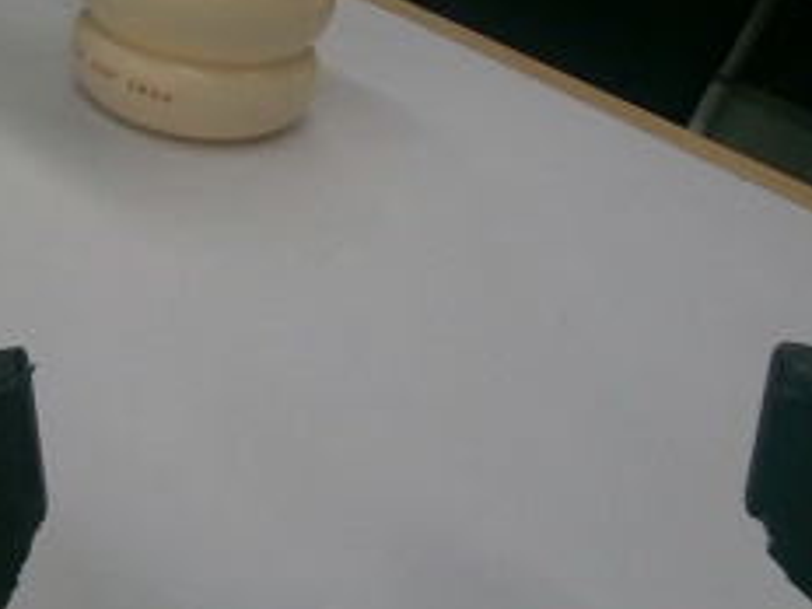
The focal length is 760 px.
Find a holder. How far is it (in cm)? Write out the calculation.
Location: (201, 26)
Opposite edges: (78, 22), (327, 22)
Size in the image = 327 - 78 = 249 px
Physical size: about 9.7 cm
Depth = focal length * physical size / size in the image = 760 * 9.7 / 249 = 29.6 cm
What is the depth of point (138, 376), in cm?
20.3
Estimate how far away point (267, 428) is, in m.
0.199
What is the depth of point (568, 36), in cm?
171.3
